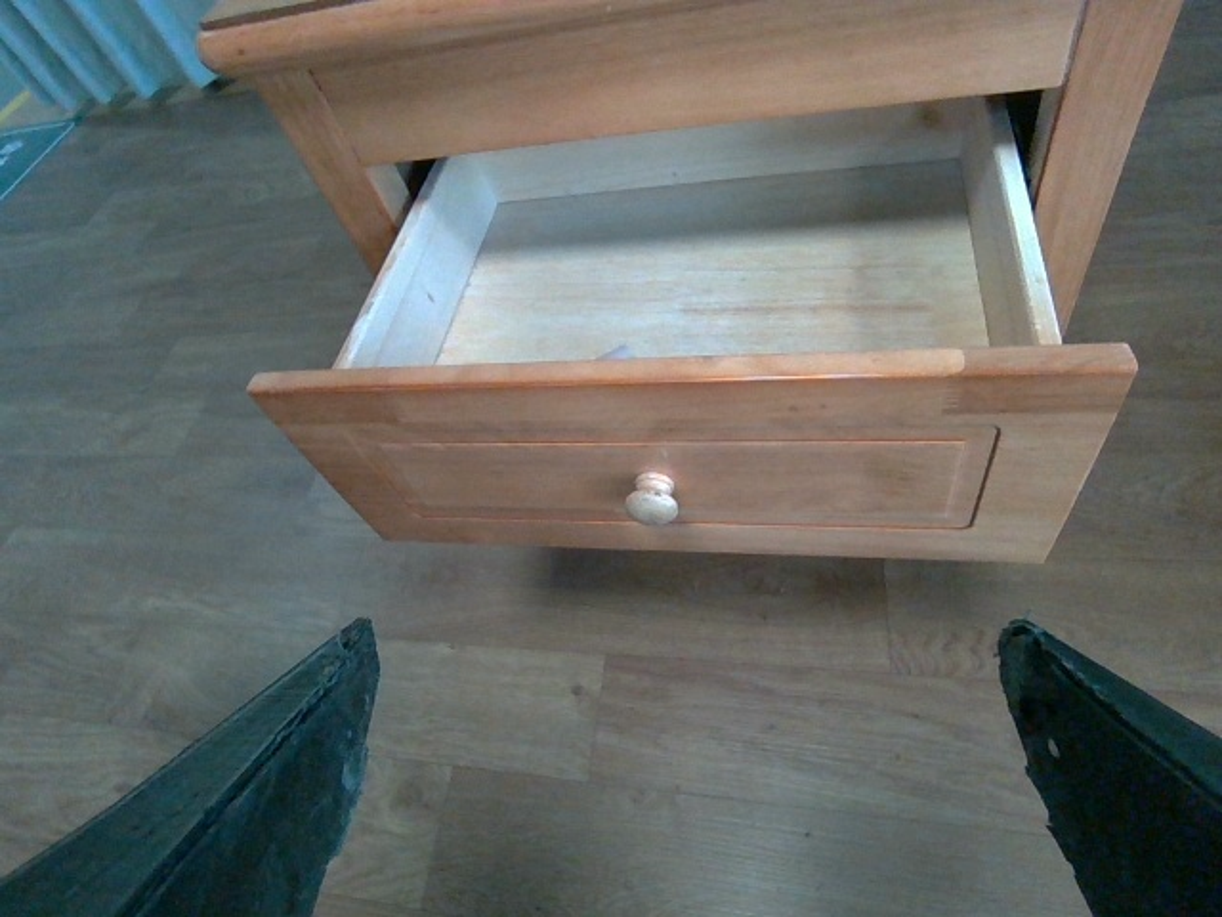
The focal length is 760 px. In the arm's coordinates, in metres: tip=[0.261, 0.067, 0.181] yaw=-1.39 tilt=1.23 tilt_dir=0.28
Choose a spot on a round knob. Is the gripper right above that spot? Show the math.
Round knob: pixel (655, 501)
Where the gripper would land: below the picture
Error right in the picture ≈ -0.033 m
Error up in the picture ≈ 0.163 m
Picture right, in the arm's axes = (cos(yaw), sin(yaw)) = (cos(-1.39), sin(-1.39)) = (0.180, -0.984)
Picture up, in the arm's axes = (-sin(yaw), cos(yaw)) = (0.984, 0.180)
Move = error right × picture right + error up × picture up = -0.033 × (0.180, -0.984) + 0.163 × (0.984, 0.180) = (0.154, 0.062) m
Target = tip + move = (0.261, 0.067) + (0.154, 0.062) = (0.415, 0.129) m
Distance to move = √(0.154² + 0.062²) = 0.166 m
Lined up (within 0.02 m)? 0.166 ≥ 0.02, so no
